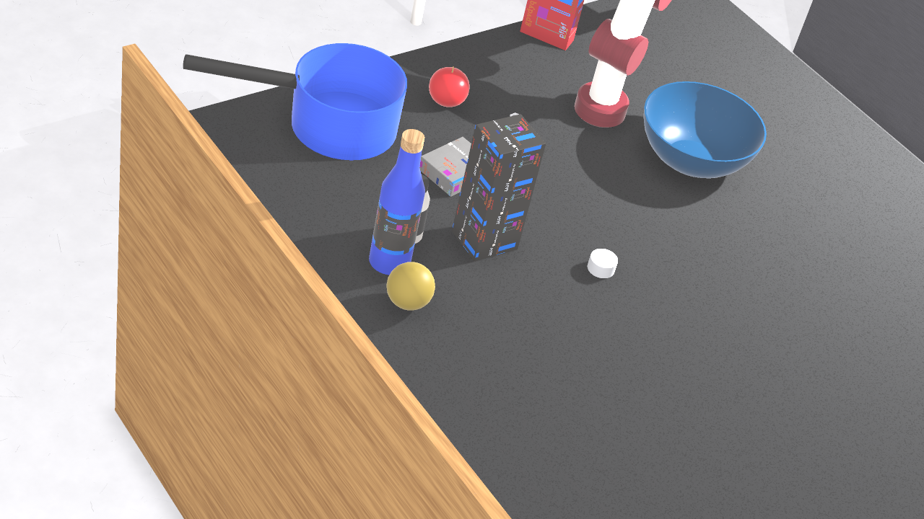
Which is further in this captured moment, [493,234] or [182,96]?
[182,96]

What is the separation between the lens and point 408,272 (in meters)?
2.092

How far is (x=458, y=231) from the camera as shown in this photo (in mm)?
2245

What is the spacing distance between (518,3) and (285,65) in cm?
68.4

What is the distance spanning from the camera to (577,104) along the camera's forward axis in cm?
250.8

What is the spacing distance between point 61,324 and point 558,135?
3.444 ft

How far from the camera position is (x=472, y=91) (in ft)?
8.247

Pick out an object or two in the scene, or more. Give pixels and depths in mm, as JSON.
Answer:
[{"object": "bottle", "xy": [399, 207], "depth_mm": 2088}, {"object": "bowl", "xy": [702, 129], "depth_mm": 2521}]

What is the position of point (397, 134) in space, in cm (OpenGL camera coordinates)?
(-10.1, 19.5, -240.3)

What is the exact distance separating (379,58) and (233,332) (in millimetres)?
504

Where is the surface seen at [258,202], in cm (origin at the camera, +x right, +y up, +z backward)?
(-26.7, 7.5, -202.7)

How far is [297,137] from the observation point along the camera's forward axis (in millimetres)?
2357

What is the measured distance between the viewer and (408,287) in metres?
2.086

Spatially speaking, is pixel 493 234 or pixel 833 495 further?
pixel 493 234

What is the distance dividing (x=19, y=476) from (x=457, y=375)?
3.169 feet

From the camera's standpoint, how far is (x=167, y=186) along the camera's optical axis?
2231mm

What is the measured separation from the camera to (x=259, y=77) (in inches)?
90.16

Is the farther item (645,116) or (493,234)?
(645,116)
